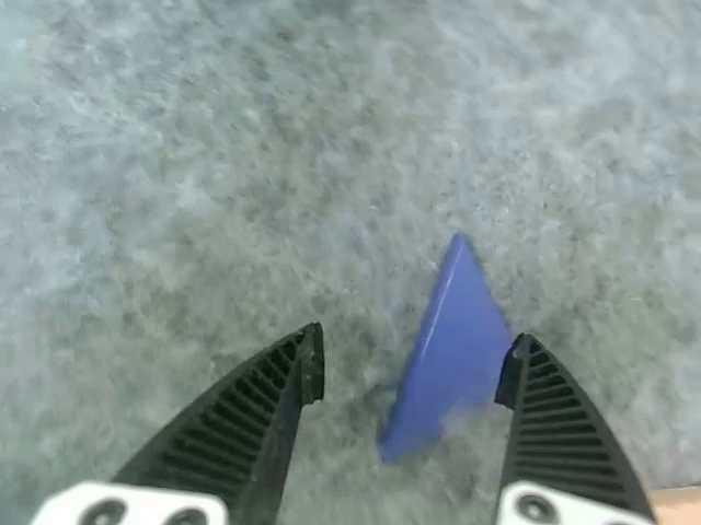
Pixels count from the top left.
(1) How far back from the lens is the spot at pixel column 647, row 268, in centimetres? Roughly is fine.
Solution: That's 16 cm.
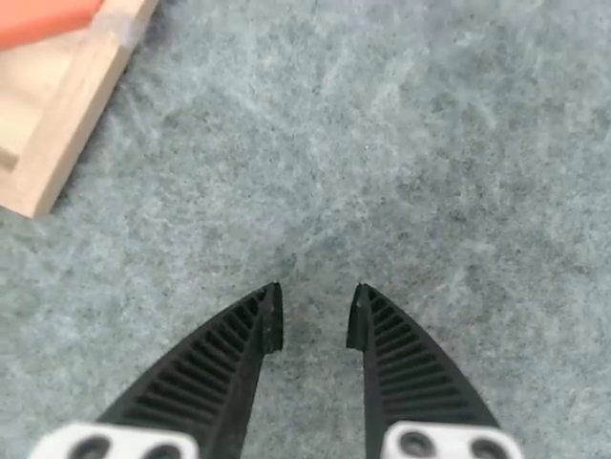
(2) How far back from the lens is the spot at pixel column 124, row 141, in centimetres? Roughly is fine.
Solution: That's 14 cm.
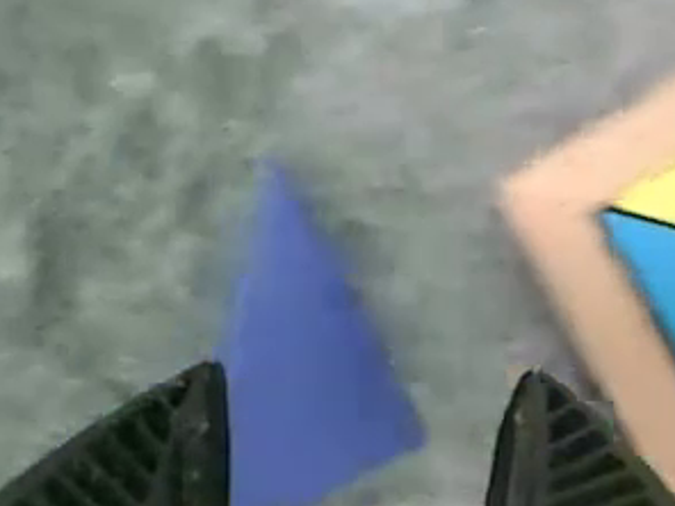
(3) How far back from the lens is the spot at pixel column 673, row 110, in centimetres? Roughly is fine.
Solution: That's 15 cm.
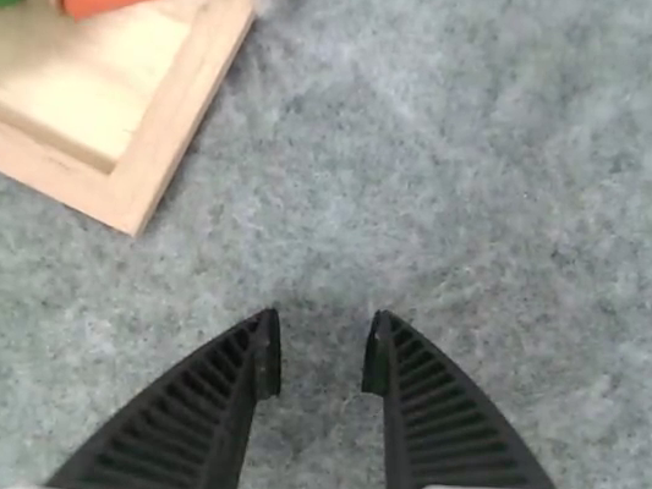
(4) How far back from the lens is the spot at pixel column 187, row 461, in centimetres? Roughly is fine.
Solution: That's 9 cm.
